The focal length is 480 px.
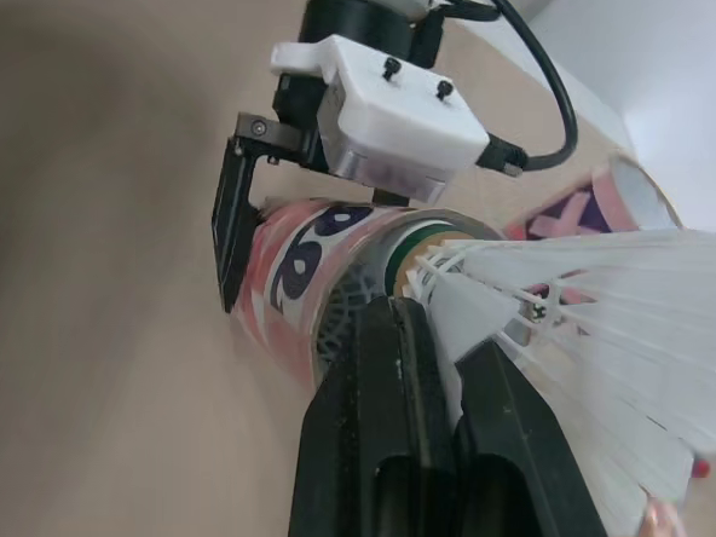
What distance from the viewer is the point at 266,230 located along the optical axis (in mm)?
180

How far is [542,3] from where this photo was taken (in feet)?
2.755

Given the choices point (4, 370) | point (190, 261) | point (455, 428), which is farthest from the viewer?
point (190, 261)

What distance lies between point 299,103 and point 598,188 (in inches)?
5.99

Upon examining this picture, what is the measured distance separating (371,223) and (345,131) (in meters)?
0.027

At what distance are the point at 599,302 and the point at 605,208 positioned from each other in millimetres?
168

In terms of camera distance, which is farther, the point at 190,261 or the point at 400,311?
the point at 190,261

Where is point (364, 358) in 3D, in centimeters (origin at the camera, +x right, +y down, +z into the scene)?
(0.1, 1.3, 6.9)

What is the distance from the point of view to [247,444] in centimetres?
21.3

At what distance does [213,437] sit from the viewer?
206mm

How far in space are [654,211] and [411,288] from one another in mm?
207

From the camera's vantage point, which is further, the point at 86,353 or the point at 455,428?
the point at 86,353

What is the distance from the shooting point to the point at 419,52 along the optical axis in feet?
0.662

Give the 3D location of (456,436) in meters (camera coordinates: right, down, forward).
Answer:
(0.013, 0.022, 0.062)

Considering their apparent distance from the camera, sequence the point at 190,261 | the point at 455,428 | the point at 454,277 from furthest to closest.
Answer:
the point at 190,261 → the point at 454,277 → the point at 455,428

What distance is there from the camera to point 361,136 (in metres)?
0.129

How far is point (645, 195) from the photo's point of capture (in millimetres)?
244

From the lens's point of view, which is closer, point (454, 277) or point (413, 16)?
point (454, 277)

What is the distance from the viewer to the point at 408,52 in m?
0.195

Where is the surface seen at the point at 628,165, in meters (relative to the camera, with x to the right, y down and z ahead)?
(0.146, -0.056, 0.249)

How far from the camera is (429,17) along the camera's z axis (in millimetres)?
197

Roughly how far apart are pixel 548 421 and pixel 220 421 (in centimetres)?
17.8

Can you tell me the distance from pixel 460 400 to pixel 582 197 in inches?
8.10
